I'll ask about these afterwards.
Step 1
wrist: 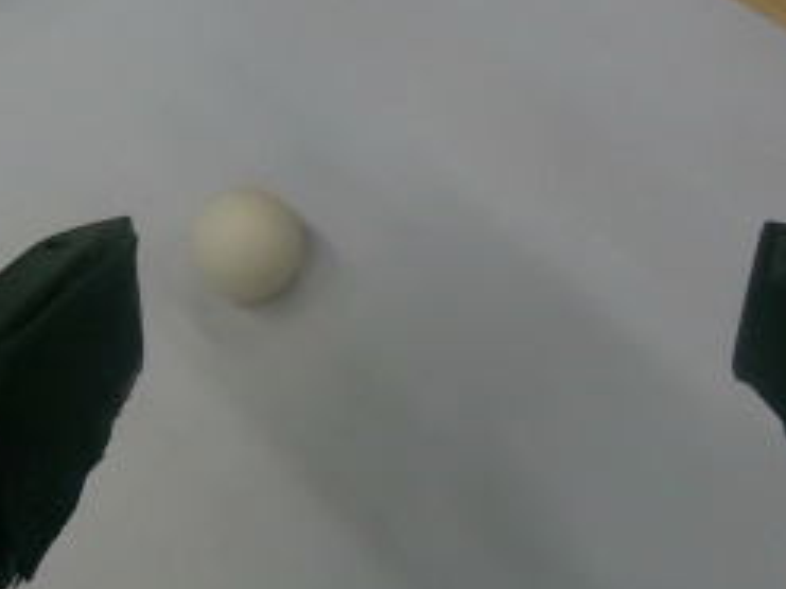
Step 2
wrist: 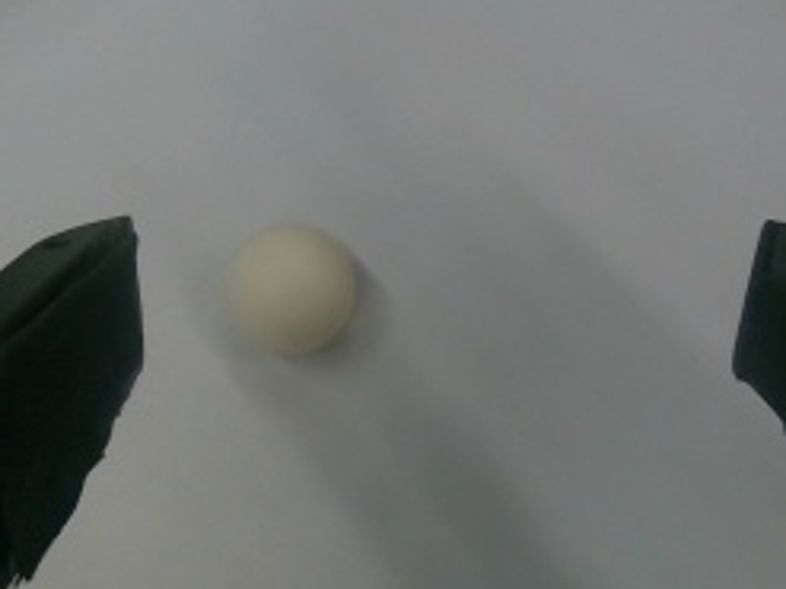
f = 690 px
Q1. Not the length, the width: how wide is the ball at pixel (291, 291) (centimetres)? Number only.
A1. 4.0

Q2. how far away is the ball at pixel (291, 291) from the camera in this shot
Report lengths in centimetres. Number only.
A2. 19.9

